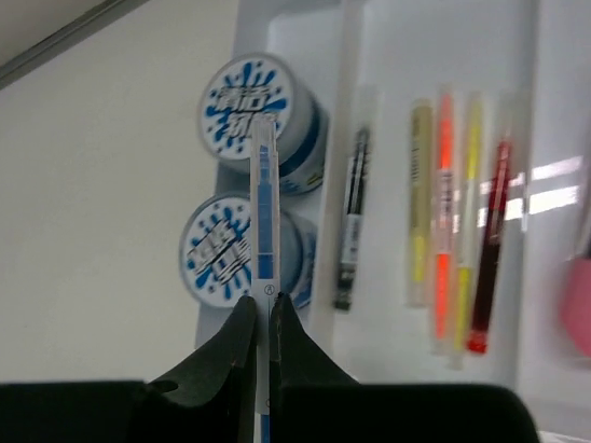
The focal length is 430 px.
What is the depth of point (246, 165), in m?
0.231
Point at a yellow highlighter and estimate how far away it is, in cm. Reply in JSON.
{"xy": [422, 115], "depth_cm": 25.2}
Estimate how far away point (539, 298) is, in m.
0.213
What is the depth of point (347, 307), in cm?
25.7
